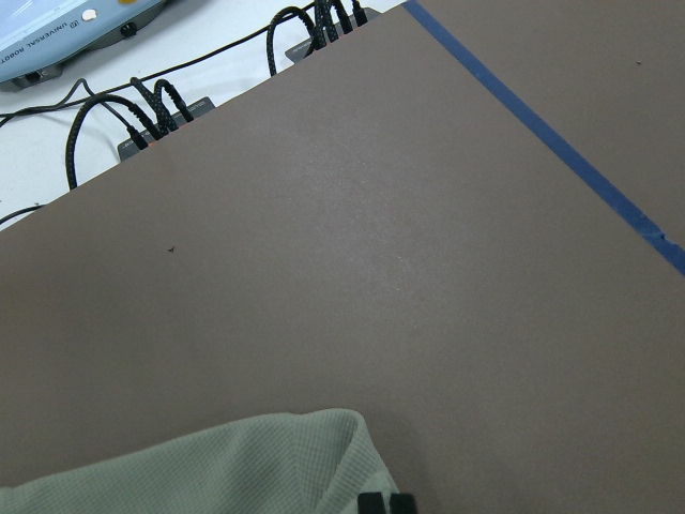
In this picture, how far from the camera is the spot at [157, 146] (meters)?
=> 0.32 meters
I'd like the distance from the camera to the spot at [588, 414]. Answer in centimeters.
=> 22 centimeters
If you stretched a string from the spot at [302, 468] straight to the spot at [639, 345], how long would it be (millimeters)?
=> 163 millimeters
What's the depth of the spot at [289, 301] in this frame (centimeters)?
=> 26 centimeters
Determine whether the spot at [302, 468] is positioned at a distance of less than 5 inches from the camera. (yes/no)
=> No
